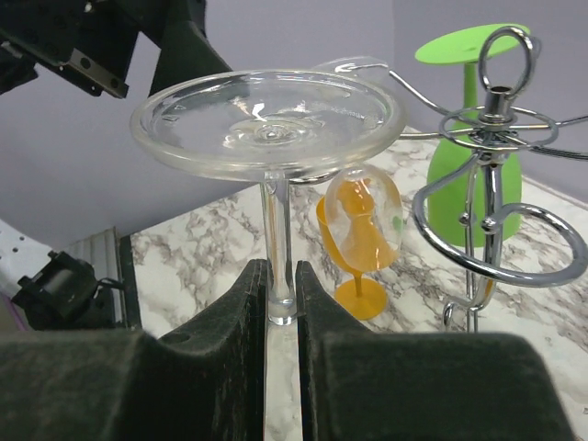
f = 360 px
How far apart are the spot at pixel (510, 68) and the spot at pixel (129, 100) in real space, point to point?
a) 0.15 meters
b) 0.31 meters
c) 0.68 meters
c) 0.68 meters
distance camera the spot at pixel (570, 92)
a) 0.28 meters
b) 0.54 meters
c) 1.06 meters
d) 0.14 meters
b) 0.54 meters
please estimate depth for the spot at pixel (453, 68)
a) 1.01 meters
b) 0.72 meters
b) 0.72 meters
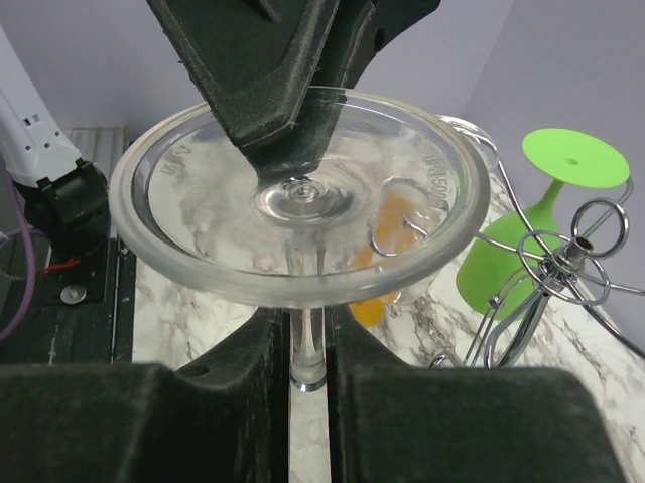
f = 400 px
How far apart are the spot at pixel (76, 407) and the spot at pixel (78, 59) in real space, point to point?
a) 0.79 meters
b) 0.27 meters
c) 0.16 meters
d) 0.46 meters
a) 0.79 meters
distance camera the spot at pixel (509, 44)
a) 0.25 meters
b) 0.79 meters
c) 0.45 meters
b) 0.79 meters
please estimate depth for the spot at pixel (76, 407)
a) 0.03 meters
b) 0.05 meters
a) 0.03 meters
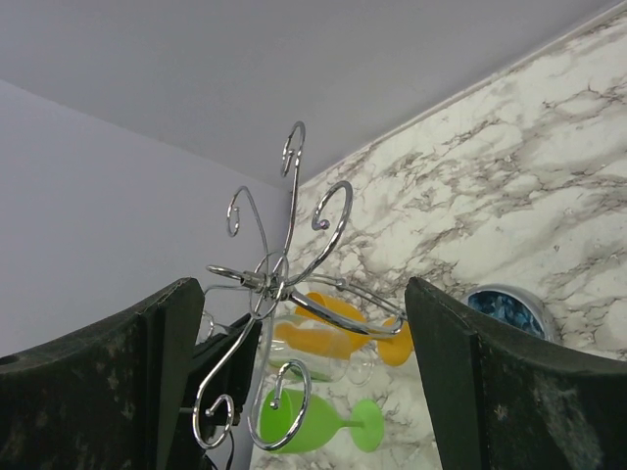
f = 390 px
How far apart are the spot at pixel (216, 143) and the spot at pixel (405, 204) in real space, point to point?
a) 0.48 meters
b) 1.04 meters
a) 0.48 meters
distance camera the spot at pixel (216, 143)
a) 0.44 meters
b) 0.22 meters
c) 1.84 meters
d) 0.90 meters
d) 0.90 meters
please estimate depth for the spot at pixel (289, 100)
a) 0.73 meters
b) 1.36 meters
a) 0.73 meters
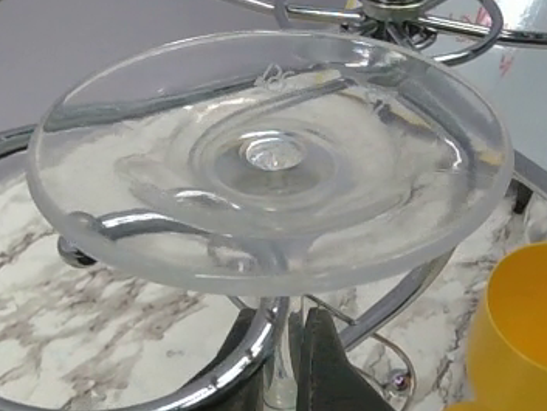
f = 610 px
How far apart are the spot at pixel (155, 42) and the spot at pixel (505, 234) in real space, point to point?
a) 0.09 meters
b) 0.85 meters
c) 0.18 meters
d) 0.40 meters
d) 0.40 meters
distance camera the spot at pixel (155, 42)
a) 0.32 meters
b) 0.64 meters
b) 0.64 meters
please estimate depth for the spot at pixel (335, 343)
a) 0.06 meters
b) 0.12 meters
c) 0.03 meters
b) 0.12 meters
